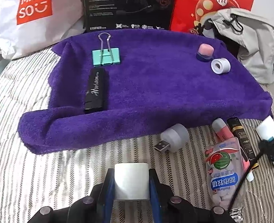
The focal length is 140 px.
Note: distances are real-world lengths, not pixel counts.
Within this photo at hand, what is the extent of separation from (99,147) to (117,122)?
3.8cm

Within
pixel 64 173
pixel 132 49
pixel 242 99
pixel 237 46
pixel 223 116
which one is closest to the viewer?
pixel 64 173

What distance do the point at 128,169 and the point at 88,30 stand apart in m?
0.35

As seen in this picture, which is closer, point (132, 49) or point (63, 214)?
point (63, 214)

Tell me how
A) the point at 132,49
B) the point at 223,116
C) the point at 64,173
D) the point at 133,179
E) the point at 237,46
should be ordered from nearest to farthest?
the point at 133,179 → the point at 64,173 → the point at 223,116 → the point at 132,49 → the point at 237,46

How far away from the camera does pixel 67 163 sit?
0.404 feet

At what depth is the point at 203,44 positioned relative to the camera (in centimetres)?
24.3

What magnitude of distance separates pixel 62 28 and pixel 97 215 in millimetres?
355

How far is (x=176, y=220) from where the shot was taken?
5.7 centimetres

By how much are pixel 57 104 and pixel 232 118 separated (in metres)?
0.21

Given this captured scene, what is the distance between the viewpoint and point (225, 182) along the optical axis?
0.10 m

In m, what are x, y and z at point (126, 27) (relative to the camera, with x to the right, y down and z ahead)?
(-0.023, -0.218, 0.321)

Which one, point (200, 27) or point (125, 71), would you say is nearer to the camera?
point (125, 71)

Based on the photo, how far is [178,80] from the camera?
0.688 feet

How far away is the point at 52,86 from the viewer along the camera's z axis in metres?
0.14

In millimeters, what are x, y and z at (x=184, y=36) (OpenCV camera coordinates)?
(104, -169, 275)

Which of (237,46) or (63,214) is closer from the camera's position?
(63,214)

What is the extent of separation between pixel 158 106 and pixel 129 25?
29.0 centimetres

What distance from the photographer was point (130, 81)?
197mm

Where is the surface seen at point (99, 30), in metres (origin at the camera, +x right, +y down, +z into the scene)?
(-0.090, -0.214, 0.318)

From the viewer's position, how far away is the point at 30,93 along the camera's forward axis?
0.18 meters

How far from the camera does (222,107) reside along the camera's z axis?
0.469ft

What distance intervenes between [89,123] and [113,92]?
7.5 cm
